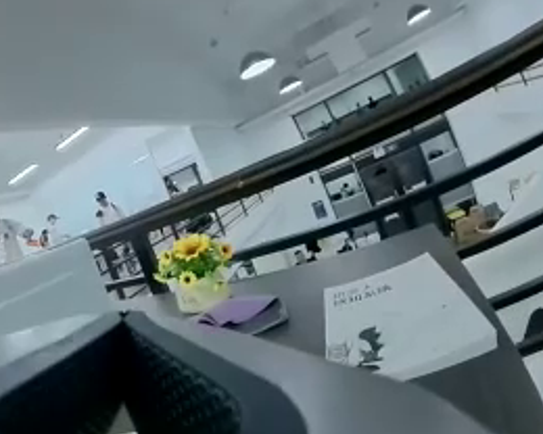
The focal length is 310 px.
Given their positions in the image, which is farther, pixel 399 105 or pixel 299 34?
pixel 299 34

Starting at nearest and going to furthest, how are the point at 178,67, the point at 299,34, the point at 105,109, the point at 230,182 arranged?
the point at 230,182, the point at 105,109, the point at 178,67, the point at 299,34

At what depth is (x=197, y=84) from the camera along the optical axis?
198.75 inches

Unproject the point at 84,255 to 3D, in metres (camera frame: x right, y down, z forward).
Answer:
(-0.296, 0.074, 0.459)

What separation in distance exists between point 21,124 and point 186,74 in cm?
323.9

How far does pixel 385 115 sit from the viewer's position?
0.775 m

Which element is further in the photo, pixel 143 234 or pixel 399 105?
pixel 143 234

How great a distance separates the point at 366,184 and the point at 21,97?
639.4cm

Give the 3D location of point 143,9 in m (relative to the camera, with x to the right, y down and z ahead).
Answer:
(-1.310, -2.417, 2.973)

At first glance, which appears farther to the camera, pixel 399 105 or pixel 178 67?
pixel 178 67

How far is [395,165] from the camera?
6.771m

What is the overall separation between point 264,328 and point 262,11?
491.0cm

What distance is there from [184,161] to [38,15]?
3.288 meters

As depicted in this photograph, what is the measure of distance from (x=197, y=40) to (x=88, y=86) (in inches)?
79.31

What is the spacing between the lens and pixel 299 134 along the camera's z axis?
674.3 cm

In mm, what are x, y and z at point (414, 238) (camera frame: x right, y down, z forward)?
(287, 47, 678)

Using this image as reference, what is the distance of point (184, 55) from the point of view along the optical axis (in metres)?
4.258

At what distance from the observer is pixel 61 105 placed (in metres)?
2.404

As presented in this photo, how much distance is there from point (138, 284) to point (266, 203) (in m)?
4.917

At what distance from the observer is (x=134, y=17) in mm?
3014

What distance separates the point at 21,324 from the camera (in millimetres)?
320

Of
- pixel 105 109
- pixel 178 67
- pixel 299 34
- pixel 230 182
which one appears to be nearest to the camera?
pixel 230 182

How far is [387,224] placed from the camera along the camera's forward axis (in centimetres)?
645.4
